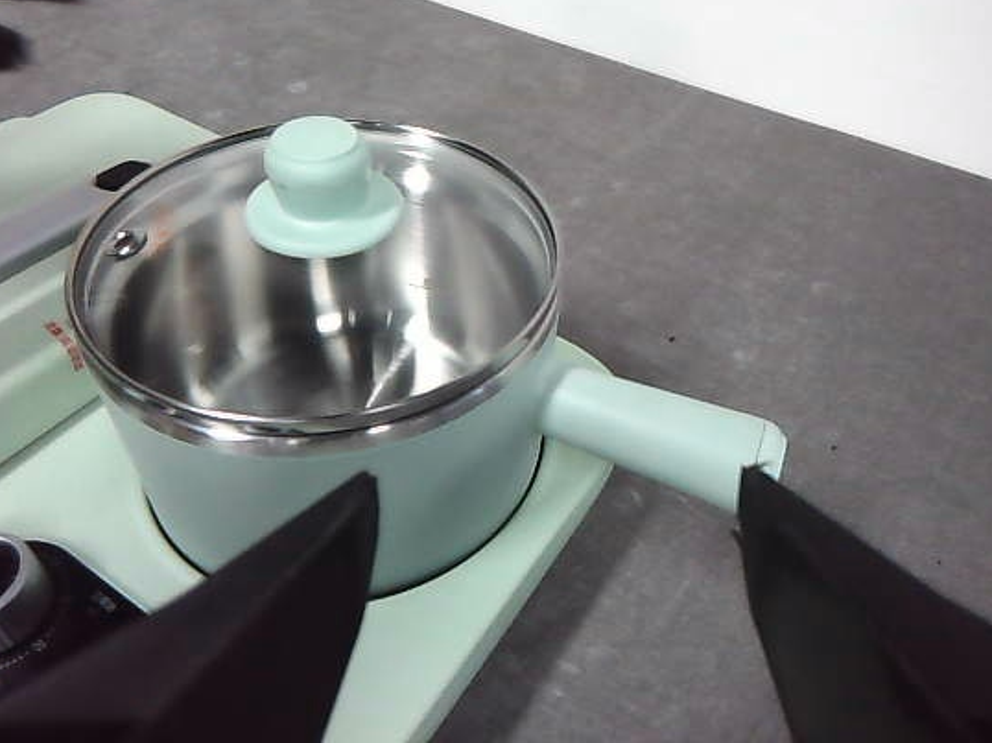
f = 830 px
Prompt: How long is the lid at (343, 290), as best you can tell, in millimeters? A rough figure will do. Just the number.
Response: 153

